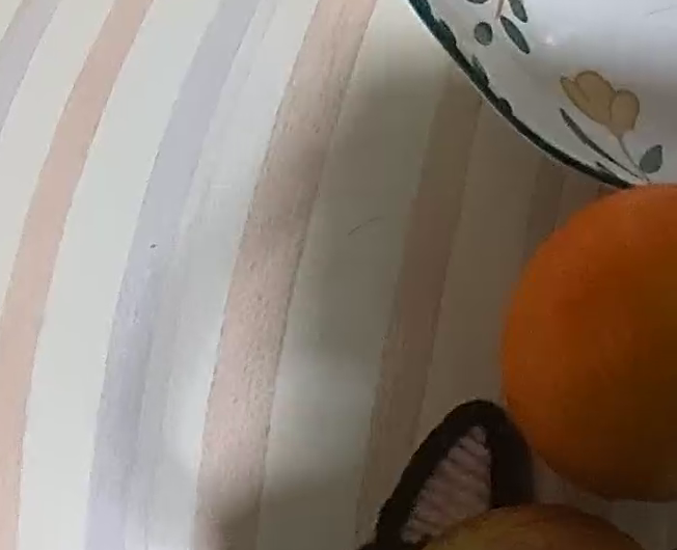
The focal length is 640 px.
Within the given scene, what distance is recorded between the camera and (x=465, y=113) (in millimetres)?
156

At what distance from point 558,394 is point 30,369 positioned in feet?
0.41

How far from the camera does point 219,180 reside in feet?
0.51

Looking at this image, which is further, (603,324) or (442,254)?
(442,254)

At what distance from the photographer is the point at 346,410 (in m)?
0.14

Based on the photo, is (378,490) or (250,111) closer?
(378,490)

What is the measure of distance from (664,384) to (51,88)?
17.4 cm

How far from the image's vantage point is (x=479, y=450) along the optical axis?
0.14 m

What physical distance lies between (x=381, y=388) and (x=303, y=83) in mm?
80

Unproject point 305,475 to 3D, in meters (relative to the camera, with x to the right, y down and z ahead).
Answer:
(-0.008, 0.044, 0.137)

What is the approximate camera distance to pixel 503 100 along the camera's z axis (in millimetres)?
125

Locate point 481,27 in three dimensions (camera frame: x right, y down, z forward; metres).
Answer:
(0.029, -0.060, 0.142)

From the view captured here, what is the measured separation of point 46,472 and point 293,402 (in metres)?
0.07

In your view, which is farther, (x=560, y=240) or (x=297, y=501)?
(x=297, y=501)

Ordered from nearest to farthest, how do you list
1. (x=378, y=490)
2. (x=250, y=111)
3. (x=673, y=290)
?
1. (x=673, y=290)
2. (x=378, y=490)
3. (x=250, y=111)

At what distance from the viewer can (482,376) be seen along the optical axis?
13.9cm

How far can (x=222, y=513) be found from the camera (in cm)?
13.6

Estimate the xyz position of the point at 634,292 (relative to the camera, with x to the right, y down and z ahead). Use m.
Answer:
(0.045, 0.001, 0.090)

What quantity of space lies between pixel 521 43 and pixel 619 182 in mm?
50

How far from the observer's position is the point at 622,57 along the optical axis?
149 millimetres

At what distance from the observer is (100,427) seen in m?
0.14

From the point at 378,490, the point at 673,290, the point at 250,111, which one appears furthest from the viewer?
the point at 250,111

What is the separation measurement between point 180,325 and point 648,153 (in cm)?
11.5
